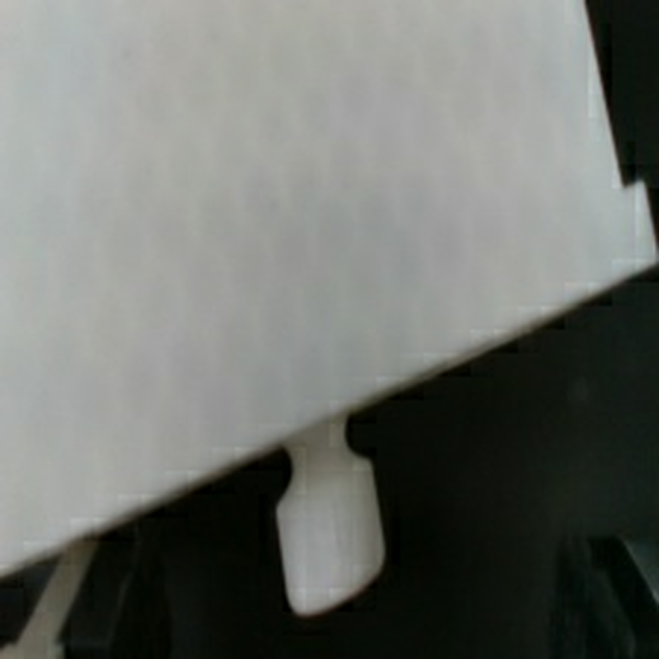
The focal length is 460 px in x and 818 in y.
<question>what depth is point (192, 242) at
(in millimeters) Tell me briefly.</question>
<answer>Somewhere near 67 mm.</answer>
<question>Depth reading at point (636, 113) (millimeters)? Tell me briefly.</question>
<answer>Around 122 mm.</answer>
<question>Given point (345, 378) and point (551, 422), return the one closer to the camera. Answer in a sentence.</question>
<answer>Point (345, 378) is in front.</answer>
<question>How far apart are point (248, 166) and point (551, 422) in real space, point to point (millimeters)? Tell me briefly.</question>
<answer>Around 83 mm.</answer>
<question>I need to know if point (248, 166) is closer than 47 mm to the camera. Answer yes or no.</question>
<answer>no</answer>
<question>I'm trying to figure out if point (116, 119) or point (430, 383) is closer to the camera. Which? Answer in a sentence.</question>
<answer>Point (116, 119) sits closer.</answer>
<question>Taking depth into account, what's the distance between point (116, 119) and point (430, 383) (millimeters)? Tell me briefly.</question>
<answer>About 74 mm.</answer>
